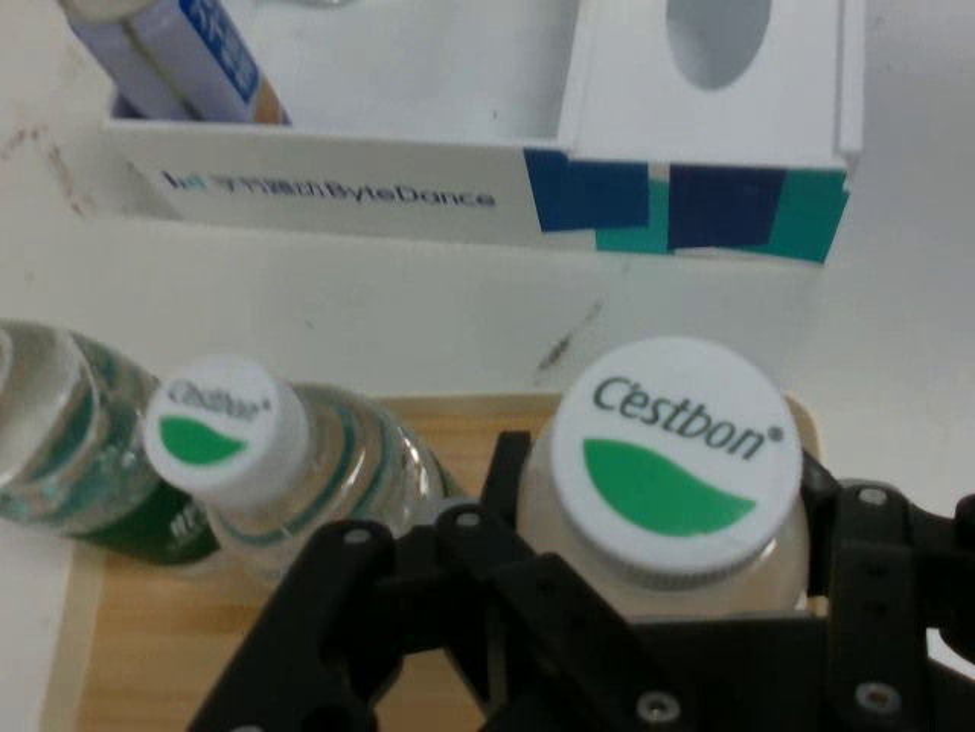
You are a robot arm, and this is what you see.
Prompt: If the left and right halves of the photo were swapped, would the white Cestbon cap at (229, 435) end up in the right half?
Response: Yes

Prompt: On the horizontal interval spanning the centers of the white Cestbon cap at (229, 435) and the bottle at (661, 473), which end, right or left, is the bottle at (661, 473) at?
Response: Right

